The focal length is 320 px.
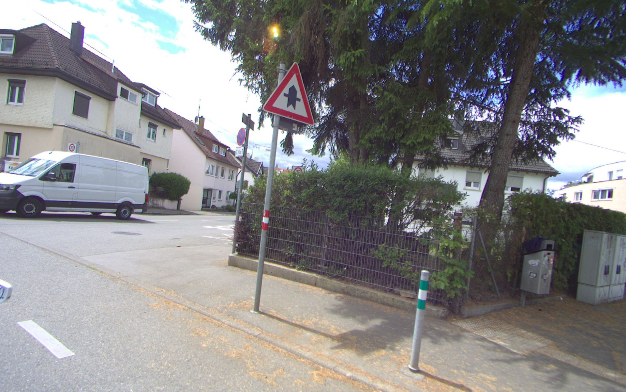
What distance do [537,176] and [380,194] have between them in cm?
2604

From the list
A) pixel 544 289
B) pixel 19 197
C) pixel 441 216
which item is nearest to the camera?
pixel 441 216

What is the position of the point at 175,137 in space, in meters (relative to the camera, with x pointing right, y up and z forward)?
(-15.26, 7.10, 35.44)

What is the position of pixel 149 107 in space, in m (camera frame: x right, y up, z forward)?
(-13.54, 7.63, 26.35)

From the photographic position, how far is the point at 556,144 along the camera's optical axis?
7.43m

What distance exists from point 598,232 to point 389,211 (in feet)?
15.1

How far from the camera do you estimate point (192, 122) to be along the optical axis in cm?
4196

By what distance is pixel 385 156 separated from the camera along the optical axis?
6.22 meters

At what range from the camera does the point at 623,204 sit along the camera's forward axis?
120 ft

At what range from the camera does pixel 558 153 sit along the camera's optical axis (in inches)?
290

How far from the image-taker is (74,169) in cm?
1258

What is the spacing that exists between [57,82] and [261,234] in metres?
19.1

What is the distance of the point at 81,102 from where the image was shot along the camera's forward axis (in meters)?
19.7

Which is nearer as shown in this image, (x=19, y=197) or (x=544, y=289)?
(x=544, y=289)

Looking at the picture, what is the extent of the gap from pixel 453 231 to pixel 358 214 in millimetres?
1507

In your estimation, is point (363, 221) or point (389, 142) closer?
point (363, 221)

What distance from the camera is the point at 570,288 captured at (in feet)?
22.0

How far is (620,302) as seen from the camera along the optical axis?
6.88m

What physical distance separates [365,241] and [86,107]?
2210 cm

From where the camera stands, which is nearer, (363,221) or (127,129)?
(363,221)

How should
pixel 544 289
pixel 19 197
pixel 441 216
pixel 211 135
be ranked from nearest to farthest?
pixel 441 216, pixel 544 289, pixel 19 197, pixel 211 135

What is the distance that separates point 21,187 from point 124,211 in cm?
398

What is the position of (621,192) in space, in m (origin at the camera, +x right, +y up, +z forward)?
(35.26, 1.33, 36.95)
